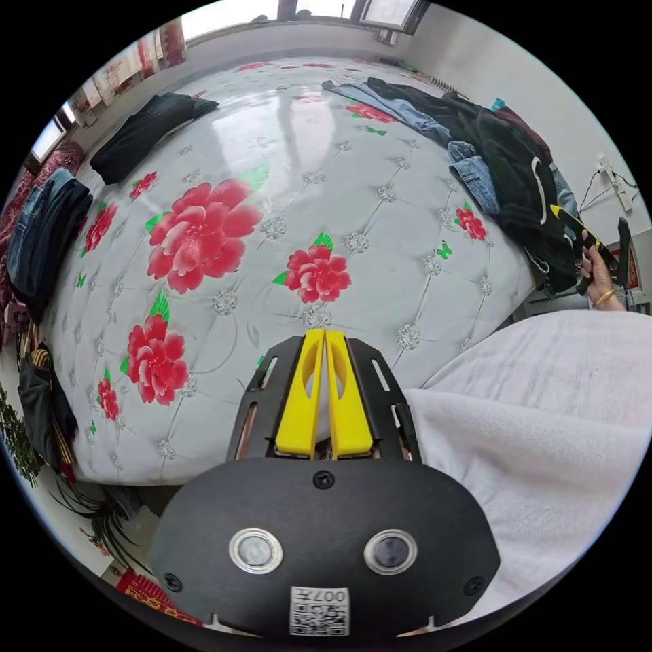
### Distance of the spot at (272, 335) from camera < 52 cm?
yes

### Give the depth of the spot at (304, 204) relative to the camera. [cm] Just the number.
23

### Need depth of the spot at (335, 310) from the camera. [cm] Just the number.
22

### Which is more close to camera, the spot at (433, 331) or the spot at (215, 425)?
spot at (215, 425)

